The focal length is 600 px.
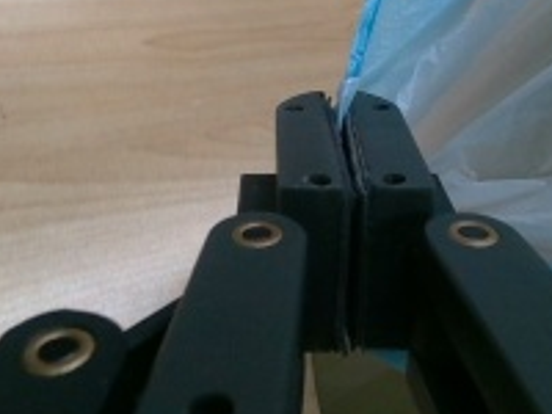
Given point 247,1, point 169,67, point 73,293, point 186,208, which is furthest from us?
point 247,1

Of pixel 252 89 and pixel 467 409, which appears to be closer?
pixel 467 409

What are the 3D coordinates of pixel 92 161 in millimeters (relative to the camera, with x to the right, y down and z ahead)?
(-71, -18, 234)

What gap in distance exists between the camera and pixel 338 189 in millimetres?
83

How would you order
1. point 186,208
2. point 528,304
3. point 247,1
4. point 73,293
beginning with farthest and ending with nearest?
point 247,1 > point 186,208 > point 73,293 > point 528,304

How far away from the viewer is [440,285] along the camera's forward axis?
7.0 cm

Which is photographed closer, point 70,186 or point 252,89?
point 70,186

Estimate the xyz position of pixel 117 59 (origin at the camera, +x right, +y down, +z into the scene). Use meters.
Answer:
(-0.070, -0.066, 0.263)

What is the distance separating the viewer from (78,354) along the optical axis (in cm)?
6.3

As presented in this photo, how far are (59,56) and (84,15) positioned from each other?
29mm

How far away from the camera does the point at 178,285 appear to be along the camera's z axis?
0.735 feet

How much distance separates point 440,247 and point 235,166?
0.193 meters

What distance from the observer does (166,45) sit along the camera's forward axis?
0.278 metres

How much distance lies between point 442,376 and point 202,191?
0.181m

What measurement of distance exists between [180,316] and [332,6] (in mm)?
313

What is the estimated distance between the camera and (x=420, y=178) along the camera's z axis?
0.085m

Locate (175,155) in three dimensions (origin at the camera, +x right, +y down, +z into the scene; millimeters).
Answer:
(-42, -22, 251)

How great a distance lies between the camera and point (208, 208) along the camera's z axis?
0.802 ft

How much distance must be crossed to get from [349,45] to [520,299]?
0.942 ft

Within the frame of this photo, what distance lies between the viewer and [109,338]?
0.210 feet

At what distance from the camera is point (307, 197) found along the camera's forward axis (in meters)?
0.084

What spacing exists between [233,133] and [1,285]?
11.4 centimetres

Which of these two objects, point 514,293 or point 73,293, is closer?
point 514,293
